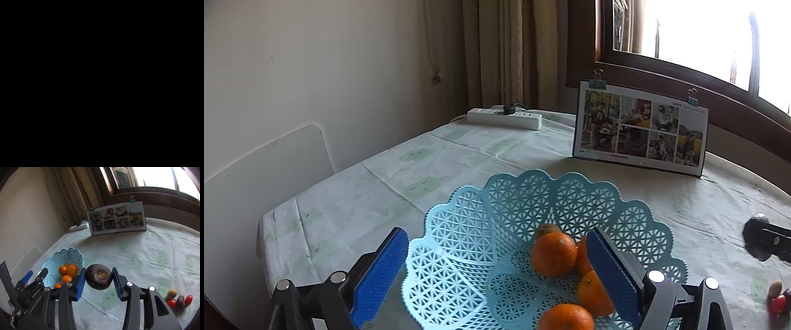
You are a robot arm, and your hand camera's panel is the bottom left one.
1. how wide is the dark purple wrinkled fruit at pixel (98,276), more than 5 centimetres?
No
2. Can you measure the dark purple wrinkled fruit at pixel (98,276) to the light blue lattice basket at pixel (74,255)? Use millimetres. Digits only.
203
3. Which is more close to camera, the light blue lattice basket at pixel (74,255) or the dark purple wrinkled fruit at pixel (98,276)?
dark purple wrinkled fruit
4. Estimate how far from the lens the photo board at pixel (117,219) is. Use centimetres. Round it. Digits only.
34
